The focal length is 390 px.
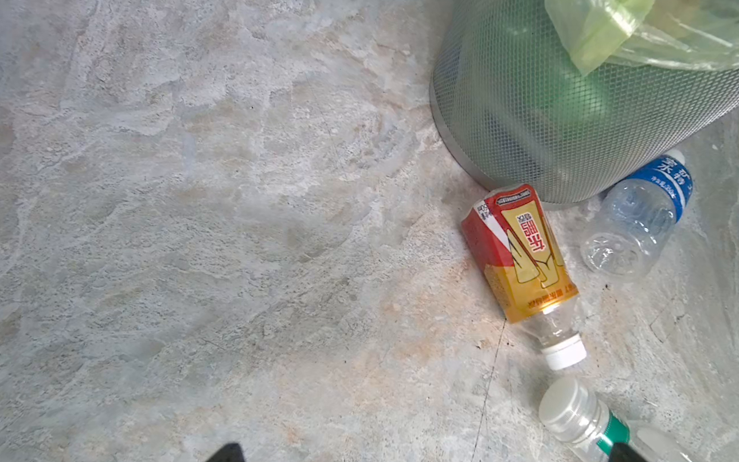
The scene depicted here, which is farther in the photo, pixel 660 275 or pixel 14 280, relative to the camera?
pixel 660 275

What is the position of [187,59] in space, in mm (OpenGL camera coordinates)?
(-148, 134, -353)

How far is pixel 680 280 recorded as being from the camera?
0.35m

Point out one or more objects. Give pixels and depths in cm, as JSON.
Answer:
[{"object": "bin", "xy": [539, 91], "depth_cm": 24.7}]

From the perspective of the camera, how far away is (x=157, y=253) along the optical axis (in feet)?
0.96

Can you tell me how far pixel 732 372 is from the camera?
0.32 metres

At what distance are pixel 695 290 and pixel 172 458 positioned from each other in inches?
18.30

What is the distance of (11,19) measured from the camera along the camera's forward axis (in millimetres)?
340

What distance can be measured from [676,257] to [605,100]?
0.25 metres

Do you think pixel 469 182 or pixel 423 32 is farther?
pixel 423 32

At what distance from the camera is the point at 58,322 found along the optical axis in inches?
10.55

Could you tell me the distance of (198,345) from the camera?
10.73 inches

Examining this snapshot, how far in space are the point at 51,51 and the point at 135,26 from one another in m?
0.06

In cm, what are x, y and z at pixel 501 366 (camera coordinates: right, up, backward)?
(10.6, -10.1, -29.4)

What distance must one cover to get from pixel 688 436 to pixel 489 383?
191 millimetres

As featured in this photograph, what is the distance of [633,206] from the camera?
315mm

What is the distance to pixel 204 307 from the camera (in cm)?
28.2

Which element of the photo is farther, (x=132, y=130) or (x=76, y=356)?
(x=132, y=130)
